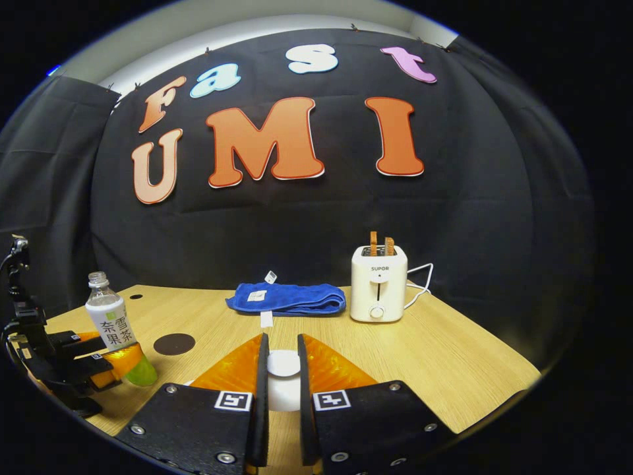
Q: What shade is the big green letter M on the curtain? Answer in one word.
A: Orange, not green.
Q: What's the distance to the point seen at (x=283, y=364) from the camera position?
A: 10.6 cm.
Q: What is the depth value of the folded blue towel seen at (x=288, y=297)?
A: 50.8 cm.
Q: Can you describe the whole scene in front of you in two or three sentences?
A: I'm looking at a light wooden table with a white toaster, a folded blue cloth and a clear bottle with a white label on it. A white rounded object is between my gripper's fingers, and another gripper is near the bottle on the left. Behind the table is a dark curtain with colourful letters spelling 'Fast UMI'.
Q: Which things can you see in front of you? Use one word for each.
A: Toaster, towel, bottle, table, curtain, letters, grippers.
